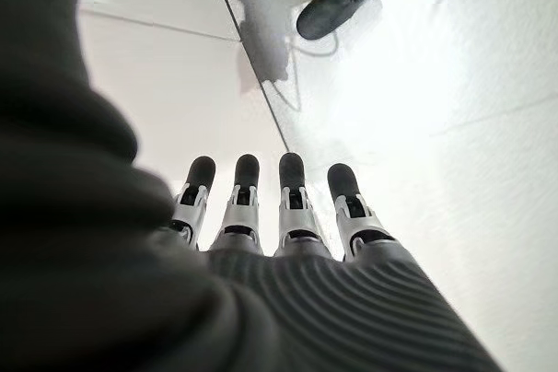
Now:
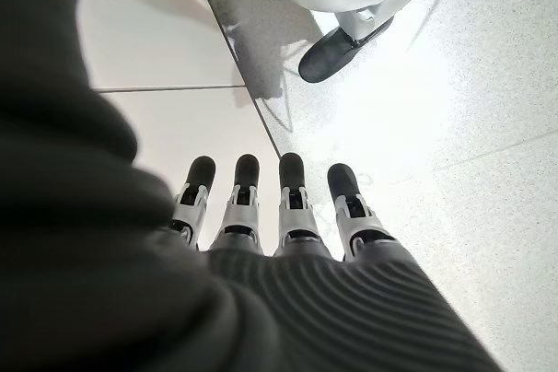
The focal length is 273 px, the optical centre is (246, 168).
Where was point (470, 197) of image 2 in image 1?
[464, 162]
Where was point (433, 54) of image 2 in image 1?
[438, 10]
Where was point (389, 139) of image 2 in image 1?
[387, 101]
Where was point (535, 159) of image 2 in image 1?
[534, 124]
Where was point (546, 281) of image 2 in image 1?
[535, 248]
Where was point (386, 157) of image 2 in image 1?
[383, 121]
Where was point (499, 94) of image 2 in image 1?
[503, 54]
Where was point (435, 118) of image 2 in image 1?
[436, 79]
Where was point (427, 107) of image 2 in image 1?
[428, 67]
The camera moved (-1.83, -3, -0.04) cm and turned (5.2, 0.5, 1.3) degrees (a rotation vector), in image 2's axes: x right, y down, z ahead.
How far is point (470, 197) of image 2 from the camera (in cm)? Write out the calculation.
In image 1: (464, 162)
Lens distortion: small
Without the rotation = (464, 162) rotated by (-5.2, -0.5, -1.3) degrees = (460, 182)
Parallax in y = 182 − 197 = -15 px
Pixels from centre = 182 − 168 = 14 px
Depth = (focal length × move down − pixels from centre × move ahead) ÷ parallax = (273 × (-3) − 14 × (-0.04)) ÷ (-15) = (-819 − (-0.56)) ÷ (-15) = -818.44 ÷ (-15) = 54.6 cm
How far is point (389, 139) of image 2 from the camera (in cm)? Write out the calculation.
In image 1: (387, 101)
Lens distortion: small
Without the rotation = (387, 101) rotated by (-5.2, -0.5, -1.3) degrees = (380, 124)
Parallax in y = 124 − 139 = -15 px
Pixels from centre = 124 − 168 = -44 px
Depth = (focal length × move down − pixels from centre × move ahead) ÷ parallax = (273 × (-3) − (-44) × (-0.04)) ÷ (-15) = (-819 − 1.76) ÷ (-15) = -820.76 ÷ (-15) = 54.7 cm
